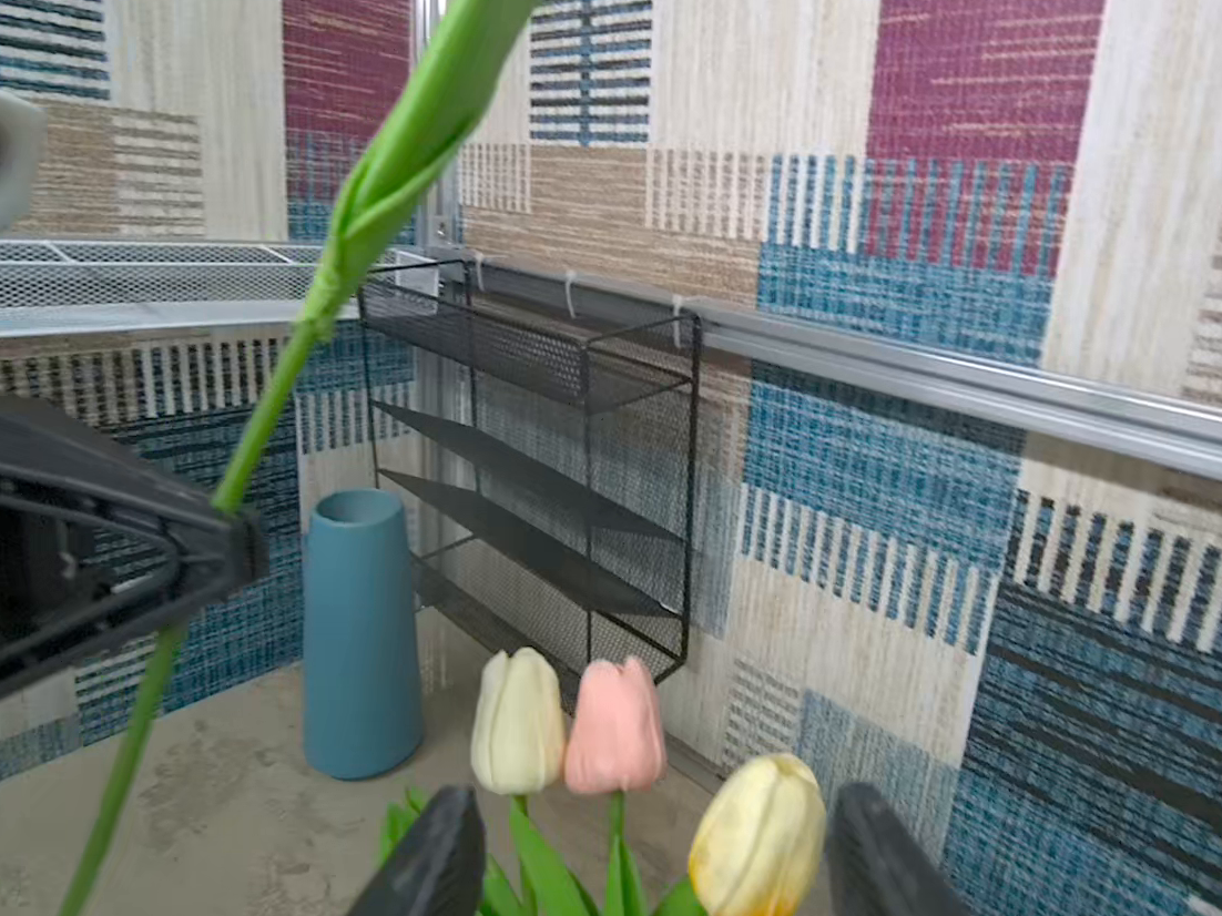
1. A helper must lay a rope straight from the camera to one object. Which requires the shortest rope, the white tulip at pixel (517, 743) or the vase at pixel (362, 604)?
the white tulip
2. Which way does the vase at pixel (362, 604) slide in the picture if it's pulled away from the pink tulip at pixel (613, 747), left or right?
left
3. Claim one says the vase at pixel (362, 604) is the smaller object; claim two says the white tulip at pixel (517, 743) is the smaller object. Which is right, claim two or claim one?
claim two
4. If a gripper can open just wide enough to grasp the white tulip at pixel (517, 743), can it open wide enough to grasp the vase at pixel (362, 604)?
no
5. To guard the pink tulip at pixel (613, 747) against a sideways collision with the vase at pixel (362, 604), on which side of the pink tulip at pixel (613, 747) should a bumper go, left or right?
left
